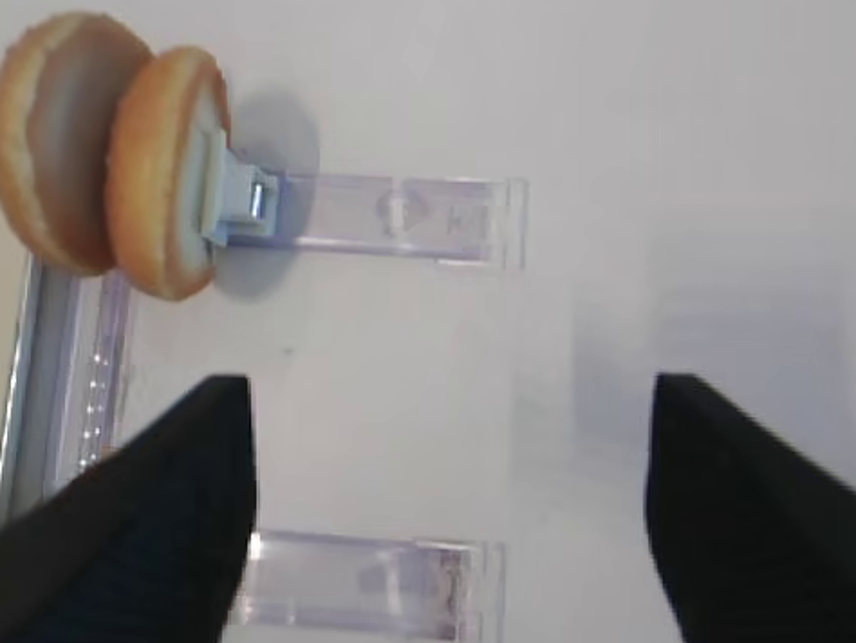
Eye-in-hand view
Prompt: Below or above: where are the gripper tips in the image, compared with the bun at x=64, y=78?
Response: below

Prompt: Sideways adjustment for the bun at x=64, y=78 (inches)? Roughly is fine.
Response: left 5

